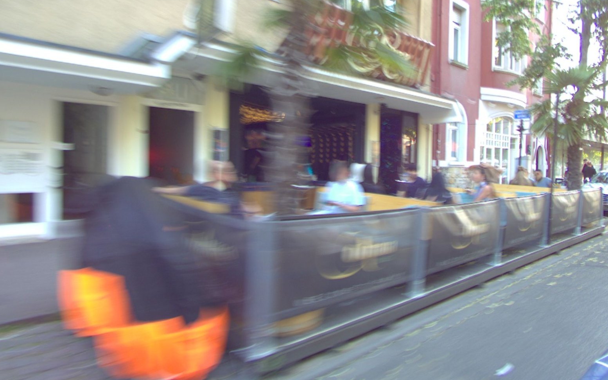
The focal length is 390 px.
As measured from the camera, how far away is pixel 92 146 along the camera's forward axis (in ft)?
27.1

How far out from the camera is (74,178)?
32.0 ft

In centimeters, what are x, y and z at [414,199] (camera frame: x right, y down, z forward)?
(126, 10, 447)

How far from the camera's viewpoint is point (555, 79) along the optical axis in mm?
8865

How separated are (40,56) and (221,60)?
306 cm

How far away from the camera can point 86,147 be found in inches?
342

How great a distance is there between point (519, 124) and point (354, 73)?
1030cm

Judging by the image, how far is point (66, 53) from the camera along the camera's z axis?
4.86 meters

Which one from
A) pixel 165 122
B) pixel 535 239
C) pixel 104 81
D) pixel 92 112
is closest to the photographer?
pixel 104 81

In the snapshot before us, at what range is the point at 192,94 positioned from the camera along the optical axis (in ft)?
24.4

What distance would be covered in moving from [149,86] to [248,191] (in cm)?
303

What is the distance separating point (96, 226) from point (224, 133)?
13.6m

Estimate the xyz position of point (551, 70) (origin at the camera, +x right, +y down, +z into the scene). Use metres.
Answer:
(5.80, -2.70, 9.11)

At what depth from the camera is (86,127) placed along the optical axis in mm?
8650

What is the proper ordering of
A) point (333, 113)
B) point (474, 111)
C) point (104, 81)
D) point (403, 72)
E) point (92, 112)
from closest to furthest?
point (403, 72), point (104, 81), point (92, 112), point (333, 113), point (474, 111)

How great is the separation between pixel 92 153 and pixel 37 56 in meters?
3.93

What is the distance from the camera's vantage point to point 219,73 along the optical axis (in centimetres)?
333

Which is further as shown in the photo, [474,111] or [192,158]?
[474,111]

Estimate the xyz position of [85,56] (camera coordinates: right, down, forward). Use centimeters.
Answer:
(-291, -171, 502)

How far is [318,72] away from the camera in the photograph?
312 centimetres

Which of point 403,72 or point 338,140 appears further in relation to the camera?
point 338,140

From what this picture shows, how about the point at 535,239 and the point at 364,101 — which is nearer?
the point at 535,239

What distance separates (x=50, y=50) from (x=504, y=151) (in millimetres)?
17735
